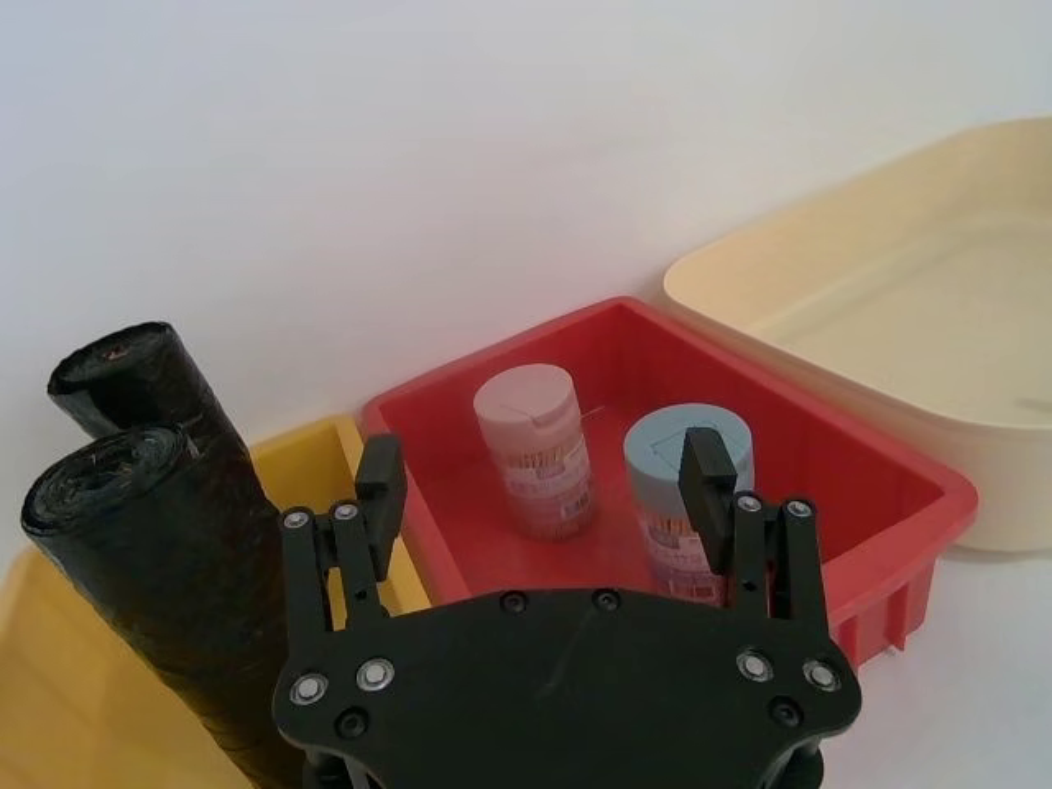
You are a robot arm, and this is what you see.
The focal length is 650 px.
- how wide is the pink-lidded jar at pixel (528, 410), more than 3 centimetres? Format: JSON
- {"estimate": true}
- Depth to the pink-lidded jar at pixel (528, 410), please. (in centimetres) Format: JSON
- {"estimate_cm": 30.8}
- Determine the length of the pink-lidded jar at pixel (528, 410). (in centimetres) Format: JSON
- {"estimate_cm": 9.2}
